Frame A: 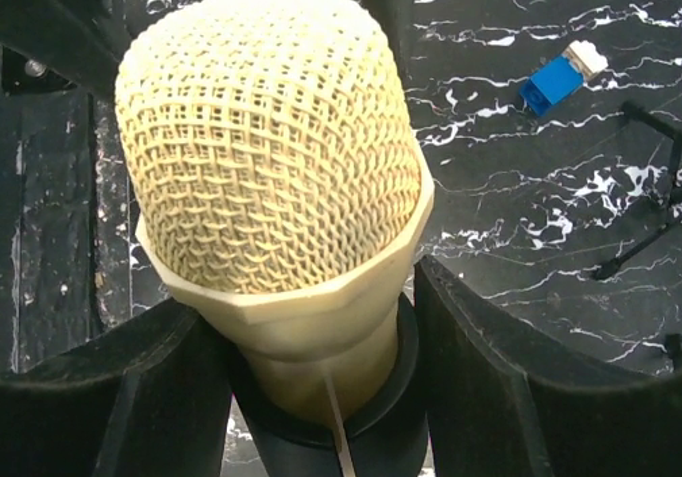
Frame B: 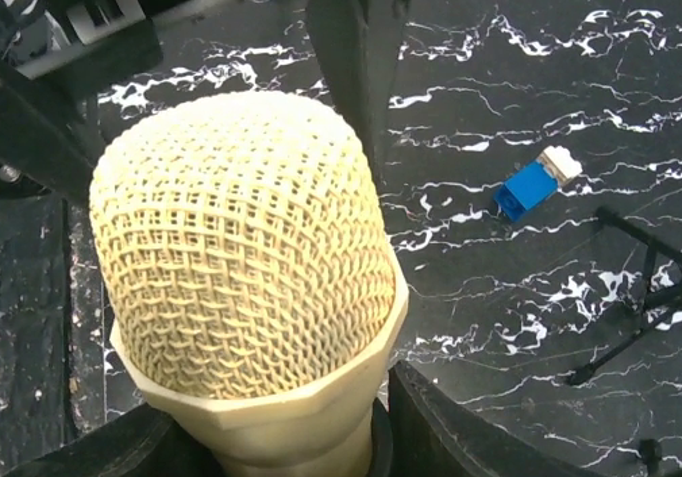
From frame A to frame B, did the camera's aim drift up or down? up
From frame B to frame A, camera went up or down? down
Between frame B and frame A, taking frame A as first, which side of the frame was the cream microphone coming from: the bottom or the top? the top
